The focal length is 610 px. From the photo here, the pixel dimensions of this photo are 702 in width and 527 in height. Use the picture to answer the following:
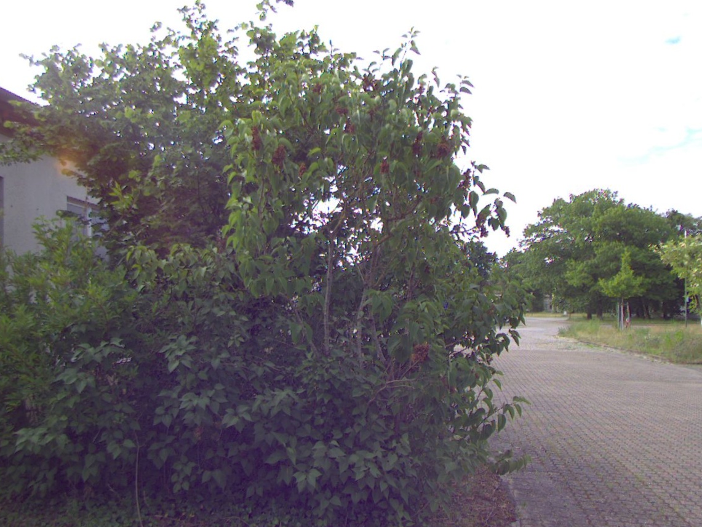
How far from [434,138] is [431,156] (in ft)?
0.44

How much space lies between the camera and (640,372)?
16.2 metres

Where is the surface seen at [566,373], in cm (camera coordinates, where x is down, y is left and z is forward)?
(265, -537, 1553)

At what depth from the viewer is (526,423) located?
8.61 metres

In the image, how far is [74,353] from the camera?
3.65 meters

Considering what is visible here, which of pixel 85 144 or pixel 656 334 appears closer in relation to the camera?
pixel 85 144

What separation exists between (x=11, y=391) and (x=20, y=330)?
0.50 metres

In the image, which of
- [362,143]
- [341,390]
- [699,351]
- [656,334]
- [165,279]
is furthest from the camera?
[656,334]

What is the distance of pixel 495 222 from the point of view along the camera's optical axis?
3.25m

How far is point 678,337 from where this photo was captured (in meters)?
21.3

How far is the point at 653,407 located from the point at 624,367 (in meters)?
7.27

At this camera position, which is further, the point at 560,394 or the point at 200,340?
the point at 560,394

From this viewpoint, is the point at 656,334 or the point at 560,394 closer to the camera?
the point at 560,394

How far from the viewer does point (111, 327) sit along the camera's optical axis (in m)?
4.08

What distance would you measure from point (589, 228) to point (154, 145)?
3170 inches

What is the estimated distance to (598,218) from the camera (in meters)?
77.3

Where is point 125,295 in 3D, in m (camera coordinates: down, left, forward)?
(0.21, 1.58, 4.09)

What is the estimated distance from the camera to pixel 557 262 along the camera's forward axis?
82.2 metres

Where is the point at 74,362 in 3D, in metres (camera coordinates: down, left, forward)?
(0.59, 1.74, 3.64)

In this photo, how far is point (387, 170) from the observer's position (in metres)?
3.15

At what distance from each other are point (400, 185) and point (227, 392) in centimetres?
239

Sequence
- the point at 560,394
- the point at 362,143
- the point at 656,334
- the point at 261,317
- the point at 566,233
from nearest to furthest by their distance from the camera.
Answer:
the point at 362,143 < the point at 261,317 < the point at 560,394 < the point at 656,334 < the point at 566,233

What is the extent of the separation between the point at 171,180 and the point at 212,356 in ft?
4.45
